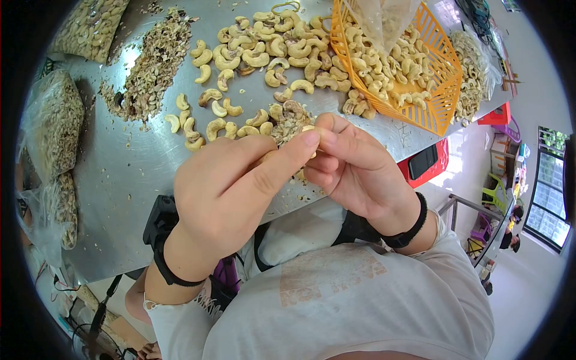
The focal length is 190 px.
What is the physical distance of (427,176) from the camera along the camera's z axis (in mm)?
571

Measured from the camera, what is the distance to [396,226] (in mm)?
174

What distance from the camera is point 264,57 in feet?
0.564

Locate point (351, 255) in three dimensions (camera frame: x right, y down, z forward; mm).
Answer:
(68, 92, 207)

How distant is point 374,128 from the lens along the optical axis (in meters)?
0.234

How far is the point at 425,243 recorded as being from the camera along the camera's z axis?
0.197 metres

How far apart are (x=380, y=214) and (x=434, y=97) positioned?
24.6 centimetres

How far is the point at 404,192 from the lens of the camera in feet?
0.482

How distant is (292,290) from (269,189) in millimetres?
127

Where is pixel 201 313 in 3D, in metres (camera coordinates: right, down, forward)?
(-0.130, 0.180, 0.177)

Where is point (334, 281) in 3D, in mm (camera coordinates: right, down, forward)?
(40, 105, 170)

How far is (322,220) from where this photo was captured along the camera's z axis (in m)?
0.297

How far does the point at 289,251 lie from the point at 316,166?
0.586ft

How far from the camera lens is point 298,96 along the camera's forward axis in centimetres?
20.3

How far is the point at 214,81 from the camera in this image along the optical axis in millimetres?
179
